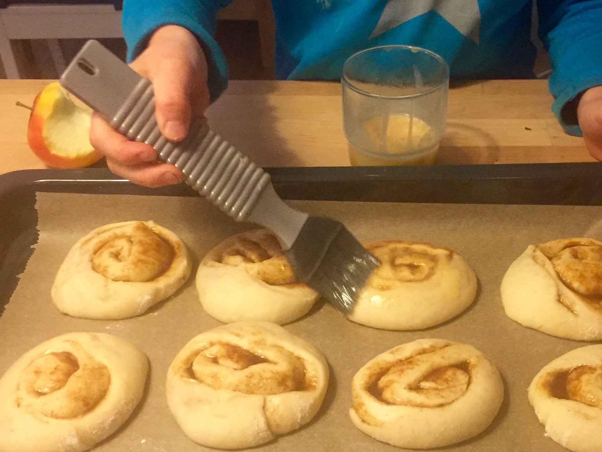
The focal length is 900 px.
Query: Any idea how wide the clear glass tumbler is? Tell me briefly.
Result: I'd say 7.8 cm.
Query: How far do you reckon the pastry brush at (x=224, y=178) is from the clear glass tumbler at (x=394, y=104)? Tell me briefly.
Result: Around 13.3 cm.
